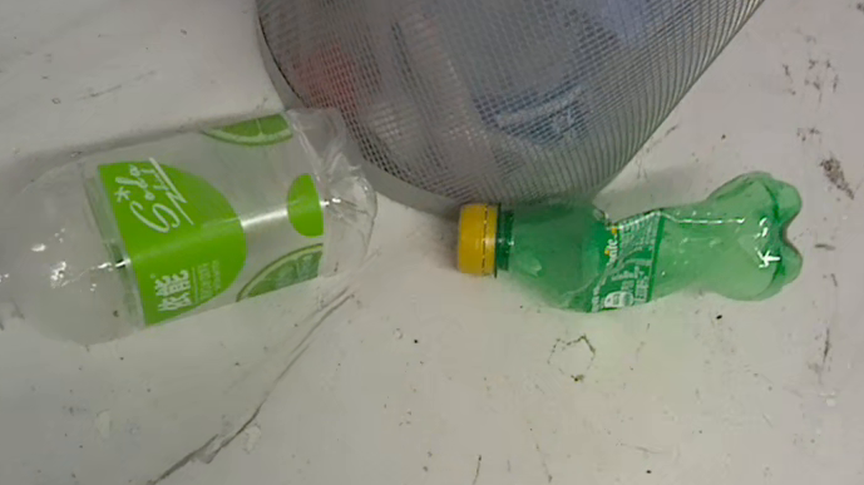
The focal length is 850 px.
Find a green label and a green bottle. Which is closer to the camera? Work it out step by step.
Green label: pixel (174, 219), depth ~ 30.6 cm
Green bottle: pixel (592, 261), depth ~ 37.0 cm
Comparison: 30.6 < 37.0
Closer to the camera: green label
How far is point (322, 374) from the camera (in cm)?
36.3
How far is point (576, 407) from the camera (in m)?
0.393
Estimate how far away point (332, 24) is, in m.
0.334
